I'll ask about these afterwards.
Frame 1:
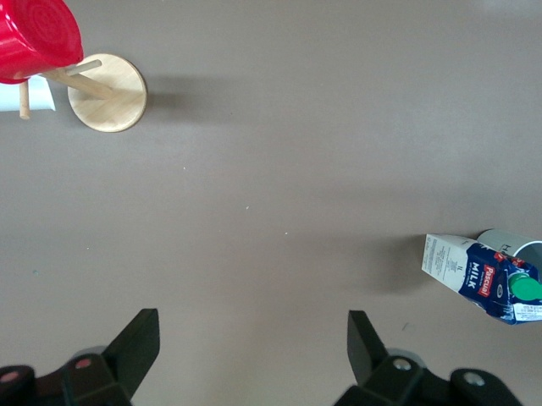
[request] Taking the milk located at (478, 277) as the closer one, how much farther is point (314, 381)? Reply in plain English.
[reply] Point (314, 381) is more remote from the camera than the milk located at (478, 277) by 7.0 inches.
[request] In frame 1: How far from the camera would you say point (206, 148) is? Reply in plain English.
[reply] Along the camera's viewing axis, point (206, 148) is 22.4 inches out.
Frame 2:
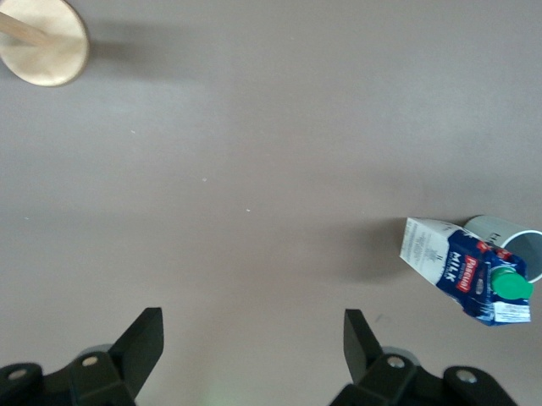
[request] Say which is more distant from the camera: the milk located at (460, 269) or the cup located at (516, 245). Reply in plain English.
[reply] Of the milk located at (460, 269) and the cup located at (516, 245), the more remote from the camera is the cup.
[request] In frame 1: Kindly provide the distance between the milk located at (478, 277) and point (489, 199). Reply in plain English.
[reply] In the real scene, the milk located at (478, 277) and point (489, 199) are separated by 7.9 inches, point to point.
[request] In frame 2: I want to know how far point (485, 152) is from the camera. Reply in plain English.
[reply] In camera coordinates, point (485, 152) has a depth of 20.5 inches.
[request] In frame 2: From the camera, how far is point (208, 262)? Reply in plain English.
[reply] Relative to the camera, point (208, 262) sits at a depth of 21.7 inches.
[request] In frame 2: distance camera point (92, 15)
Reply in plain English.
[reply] Point (92, 15) lies at roughly 18.3 inches from the camera.
